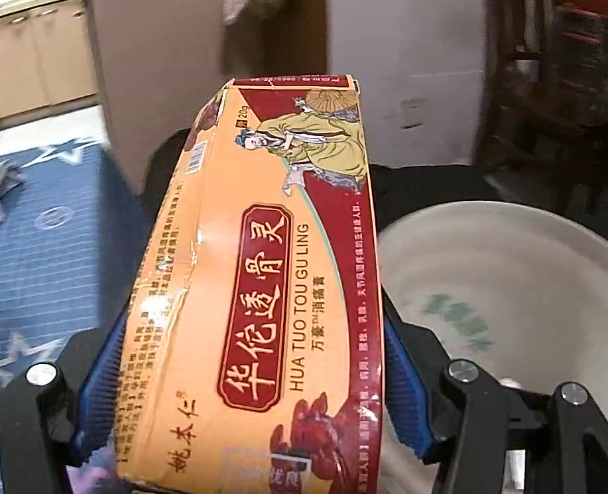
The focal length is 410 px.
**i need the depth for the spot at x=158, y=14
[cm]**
That's 92.0 cm.

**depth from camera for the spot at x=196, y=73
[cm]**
About 107.6 cm.

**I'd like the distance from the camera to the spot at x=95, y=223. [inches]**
That's 15.0 in.

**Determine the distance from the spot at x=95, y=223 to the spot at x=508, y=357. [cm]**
Roughly 44.9 cm in a straight line.

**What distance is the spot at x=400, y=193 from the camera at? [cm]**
Maybe 107.9 cm.

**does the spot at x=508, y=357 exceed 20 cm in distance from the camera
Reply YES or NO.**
YES

